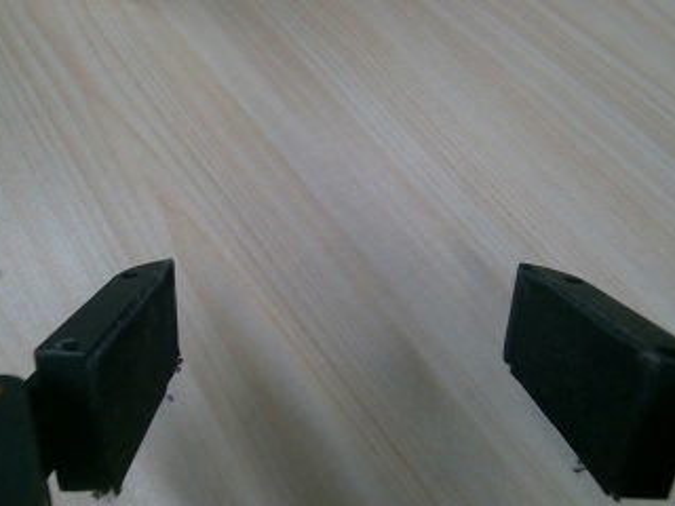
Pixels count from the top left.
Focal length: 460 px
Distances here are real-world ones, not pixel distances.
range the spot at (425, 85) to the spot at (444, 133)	20 mm
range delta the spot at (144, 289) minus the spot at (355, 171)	-73 mm
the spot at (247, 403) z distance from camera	124 mm
